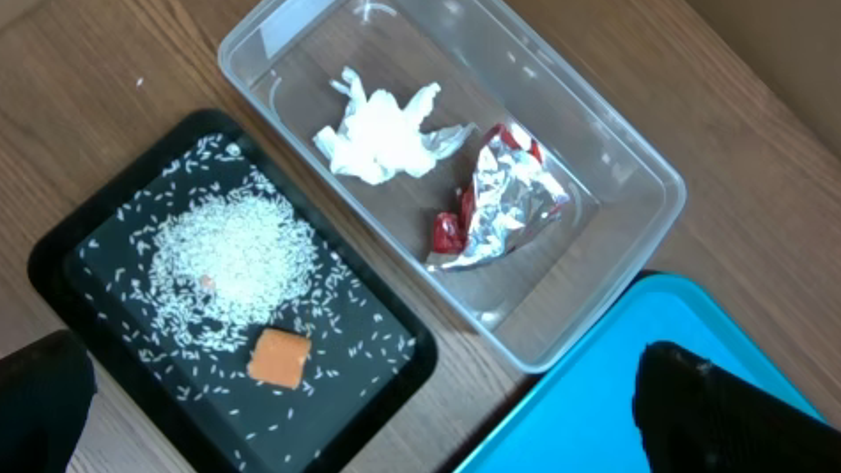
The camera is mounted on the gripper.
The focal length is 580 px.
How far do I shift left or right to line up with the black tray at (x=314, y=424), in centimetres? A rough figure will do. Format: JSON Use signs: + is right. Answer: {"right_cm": -4}
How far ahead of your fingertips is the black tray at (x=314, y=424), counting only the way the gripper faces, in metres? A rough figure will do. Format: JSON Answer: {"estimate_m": 0.24}
